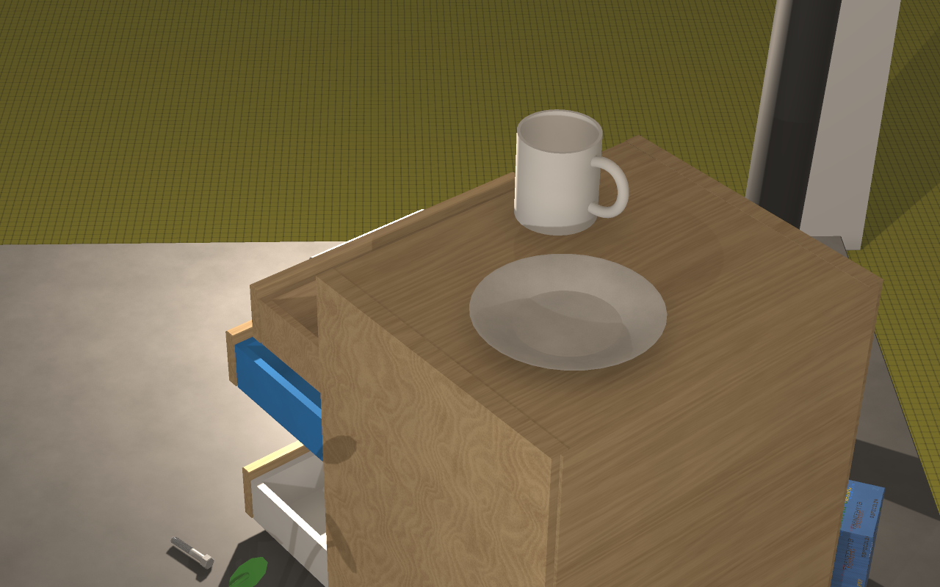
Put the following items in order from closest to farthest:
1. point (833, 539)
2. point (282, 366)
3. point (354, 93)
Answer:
point (833, 539) → point (282, 366) → point (354, 93)

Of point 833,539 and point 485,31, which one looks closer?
point 833,539

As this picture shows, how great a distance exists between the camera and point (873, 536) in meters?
1.833

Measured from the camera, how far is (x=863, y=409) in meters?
2.186

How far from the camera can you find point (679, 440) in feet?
5.033

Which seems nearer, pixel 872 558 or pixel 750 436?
pixel 750 436

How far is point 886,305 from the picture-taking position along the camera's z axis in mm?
3538

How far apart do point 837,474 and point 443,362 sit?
42.8 centimetres

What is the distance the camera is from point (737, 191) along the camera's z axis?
3851 millimetres

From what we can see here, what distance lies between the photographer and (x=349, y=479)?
1717 mm

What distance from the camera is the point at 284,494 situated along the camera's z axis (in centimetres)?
199.7

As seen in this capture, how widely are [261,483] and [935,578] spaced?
2.305 ft

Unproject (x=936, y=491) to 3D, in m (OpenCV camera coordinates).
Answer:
(0.764, 0.325, 3.117)

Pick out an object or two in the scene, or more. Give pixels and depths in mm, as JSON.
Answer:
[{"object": "plate", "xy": [568, 312], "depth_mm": 1581}]

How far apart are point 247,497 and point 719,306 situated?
618 mm

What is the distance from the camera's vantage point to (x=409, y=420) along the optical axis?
5.209ft

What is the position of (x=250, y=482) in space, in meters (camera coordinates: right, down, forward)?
(-0.226, 0.195, 1.966)

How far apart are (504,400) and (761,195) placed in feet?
1.855
